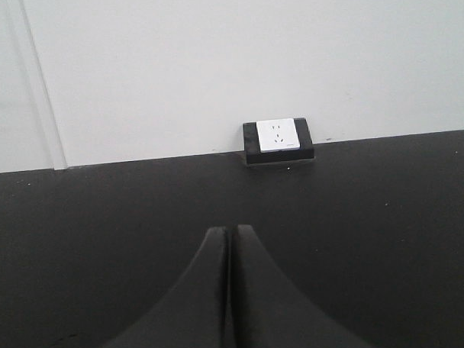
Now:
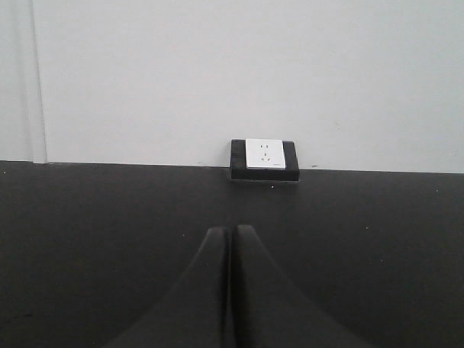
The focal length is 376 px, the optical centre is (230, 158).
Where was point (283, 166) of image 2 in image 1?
[297, 146]
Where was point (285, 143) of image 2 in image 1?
[296, 120]
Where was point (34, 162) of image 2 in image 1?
[55, 168]
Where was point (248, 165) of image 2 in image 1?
[262, 149]
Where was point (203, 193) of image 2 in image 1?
[220, 184]
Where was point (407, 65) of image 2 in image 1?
[417, 23]
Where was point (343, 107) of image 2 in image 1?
[353, 76]
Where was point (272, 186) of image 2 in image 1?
[288, 167]
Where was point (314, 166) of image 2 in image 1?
[328, 139]
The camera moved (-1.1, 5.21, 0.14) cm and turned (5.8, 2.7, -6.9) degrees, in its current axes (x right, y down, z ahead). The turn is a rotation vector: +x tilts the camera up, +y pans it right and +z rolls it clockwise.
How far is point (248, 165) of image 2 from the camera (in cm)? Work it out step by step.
Same point in image 1: (262, 149)
Lens distortion: small
With the camera's turn undone = (262, 149) rotated by (-5.8, -2.7, 6.9) degrees = (243, 190)
Shift in y = 190 - 165 = 25 px
Pixels from centre = 190 - 158 = 32 px
Depth = (focal length * move down - pixels from centre * move ahead) / shift = (376 * 5.21 - 32 * 0.14) / 25 = (1958.96 - 4.48) / 25 = 1954.48 / 25 = 78.2 cm
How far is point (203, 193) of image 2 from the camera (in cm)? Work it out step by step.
Same point in image 1: (220, 184)
Lens distortion: small
With the camera's turn undone = (220, 184) rotated by (-5.8, -2.7, 6.9) degrees = (197, 220)
Shift in y = 220 - 193 = 27 px
Pixels from centre = 220 - 158 = 62 px
Depth = (focal length * move down - pixels from centre * move ahead) / shift = (376 * 5.21 - 62 * 0.14) / 27 = (1958.96 - 8.68) / 27 = 1950.28 / 27 = 72.2 cm
